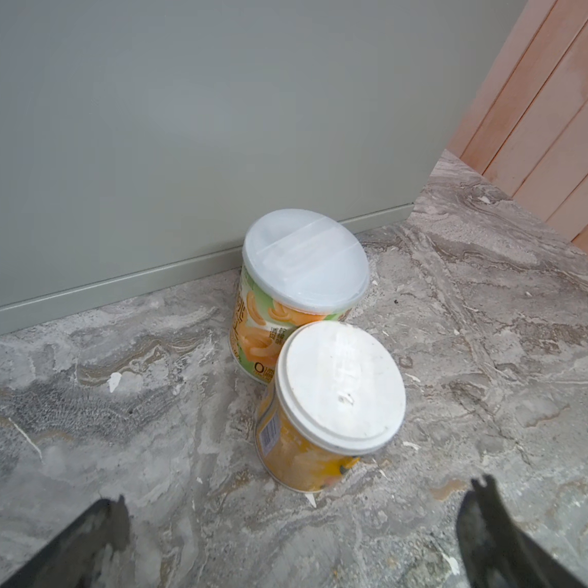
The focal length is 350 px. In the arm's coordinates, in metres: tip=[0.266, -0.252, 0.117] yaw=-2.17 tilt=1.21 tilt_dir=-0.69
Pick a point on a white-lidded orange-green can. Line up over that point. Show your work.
White-lidded orange-green can: pixel (304, 271)
Where the gripper would land: (235, 578)
Gap right in the image ≈ 0.016 m
Gap up in the image ≈ 0.116 m
Image right, in the arm's axes = (cos(yaw), sin(yaw)) = (cos(-2.17), sin(-2.17)) = (-0.564, -0.826)
Image up, in the arm's axes = (-sin(yaw), cos(yaw)) = (0.826, -0.564)
Move = gap right × image right + gap up × image up = 0.016 × (-0.564, -0.826) + 0.116 × (0.826, -0.564) = (0.087, -0.079) m
Target = tip + move = (0.266, -0.252) + (0.087, -0.079) = (0.353, -0.331) m
Length of the move = √(0.087² + (-0.079)²) = 0.118 m
Lined up before moving (within 0.02 m)? 0.118 ≥ 0.02, so no
